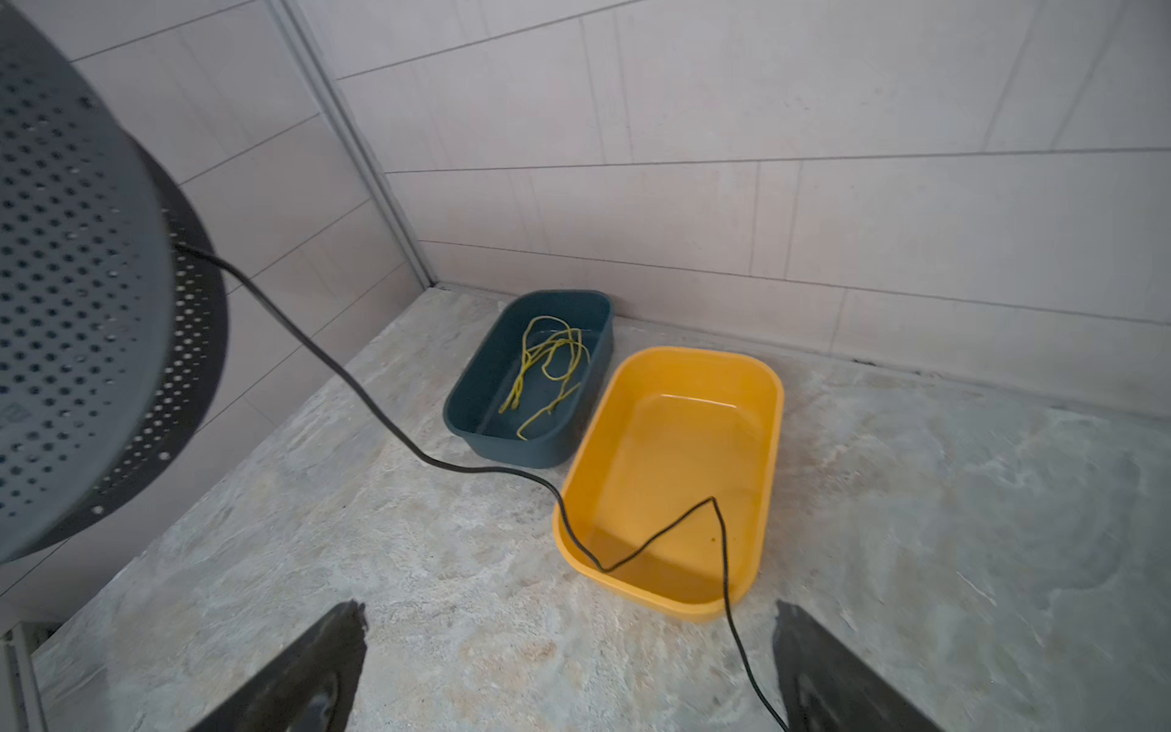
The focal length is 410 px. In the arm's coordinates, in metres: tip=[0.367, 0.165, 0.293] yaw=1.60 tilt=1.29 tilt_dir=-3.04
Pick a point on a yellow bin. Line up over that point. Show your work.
Yellow bin: pixel (773, 406)
Where the gripper would land: below the picture
Offset right in the picture ≈ 0.149 m
Offset up in the picture ≈ 0.227 m
Picture right, in the arm's axes = (cos(yaw), sin(yaw)) = (cos(1.60), sin(1.60)) = (-0.029, 1.000)
Picture up, in the arm's axes = (-sin(yaw), cos(yaw)) = (-1.000, -0.029)
Move = offset right * picture right + offset up * picture up = 0.149 * (-0.029, 1.000) + 0.227 * (-1.000, -0.029) = (-0.231, 0.142) m
Target = tip + move = (0.367, 0.165) + (-0.231, 0.142) = (0.136, 0.307) m
Length of the move = sqrt((-0.231)^2 + 0.142^2) = 0.271 m
Lined up already (within 0.02 m)? 0.271 >= 0.02, so no
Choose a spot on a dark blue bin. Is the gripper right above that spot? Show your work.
Dark blue bin: pixel (468, 392)
Where the gripper would land: below the picture
Offset right in the picture ≈ -0.173 m
Offset up in the picture ≈ 0.344 m
Picture right, in the arm's axes = (cos(yaw), sin(yaw)) = (cos(1.60), sin(1.60)) = (-0.029, 1.000)
Picture up, in the arm's axes = (-sin(yaw), cos(yaw)) = (-1.000, -0.029)
Move = offset right * picture right + offset up * picture up = -0.173 * (-0.029, 1.000) + 0.344 * (-1.000, -0.029) = (-0.339, -0.183) m
Target = tip + move = (0.367, 0.165) + (-0.339, -0.183) = (0.028, -0.018) m
Length of the move = sqrt((-0.339)^2 + (-0.183)^2) = 0.385 m
Lined up (within 0.02 m)? 0.385 >= 0.02, so no
